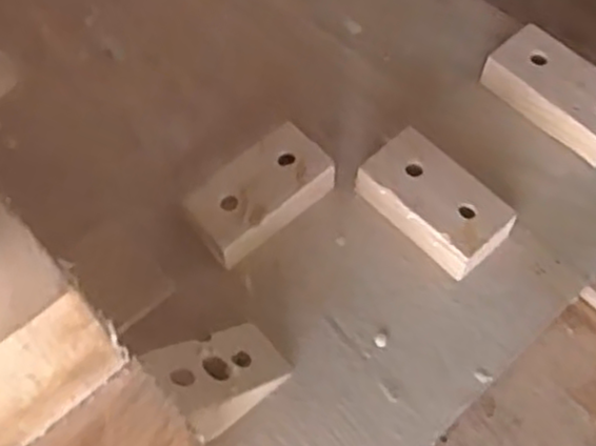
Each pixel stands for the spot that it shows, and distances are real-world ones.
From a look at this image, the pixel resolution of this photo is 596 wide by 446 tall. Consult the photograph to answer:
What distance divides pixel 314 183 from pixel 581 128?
149mm

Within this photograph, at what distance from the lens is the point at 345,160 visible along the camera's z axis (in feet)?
1.438

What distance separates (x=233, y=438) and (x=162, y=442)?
9.73 inches

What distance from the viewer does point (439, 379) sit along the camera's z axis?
14.67 inches

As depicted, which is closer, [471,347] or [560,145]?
[471,347]

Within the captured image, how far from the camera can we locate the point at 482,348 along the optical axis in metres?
0.379

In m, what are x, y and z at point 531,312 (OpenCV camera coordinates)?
(0.116, 0.045, 0.387)

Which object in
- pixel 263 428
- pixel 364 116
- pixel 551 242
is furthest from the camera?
pixel 364 116

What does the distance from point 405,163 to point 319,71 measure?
97 millimetres

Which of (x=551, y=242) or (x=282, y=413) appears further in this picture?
(x=551, y=242)

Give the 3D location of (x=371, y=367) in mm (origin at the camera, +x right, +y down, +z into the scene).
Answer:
(35, 69, 376)

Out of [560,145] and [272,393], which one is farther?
[560,145]

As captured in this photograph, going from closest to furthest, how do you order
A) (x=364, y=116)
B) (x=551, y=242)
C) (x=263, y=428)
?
(x=263, y=428), (x=551, y=242), (x=364, y=116)

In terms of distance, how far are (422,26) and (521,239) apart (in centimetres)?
15.6

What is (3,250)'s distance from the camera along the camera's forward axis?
0.289 feet

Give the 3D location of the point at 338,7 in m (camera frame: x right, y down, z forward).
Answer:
(0.026, -0.138, 0.485)

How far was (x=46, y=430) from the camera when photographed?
12.0cm

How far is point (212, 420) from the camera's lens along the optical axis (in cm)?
33.4

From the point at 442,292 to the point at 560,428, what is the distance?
3.59 inches

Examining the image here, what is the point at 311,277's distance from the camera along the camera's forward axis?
0.399 metres

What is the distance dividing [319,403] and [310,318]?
43 mm

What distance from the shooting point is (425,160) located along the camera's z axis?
0.403 metres

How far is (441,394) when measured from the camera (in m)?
0.369
